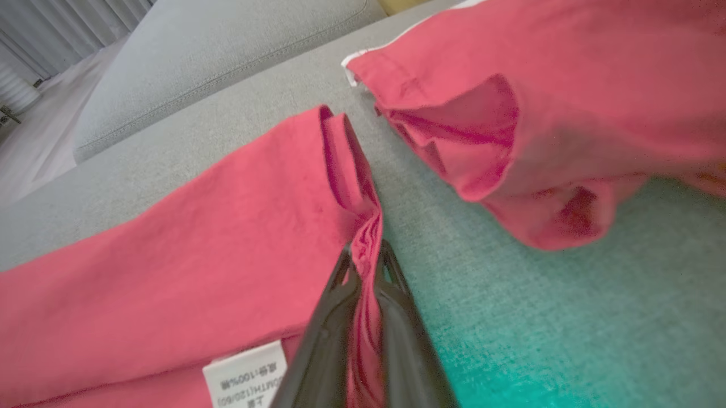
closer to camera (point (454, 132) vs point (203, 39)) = Point (454, 132).
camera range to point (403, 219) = 11.5 centimeters.
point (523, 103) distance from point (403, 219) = 6.2 centimeters.
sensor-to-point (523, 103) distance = 6.2 centimeters.
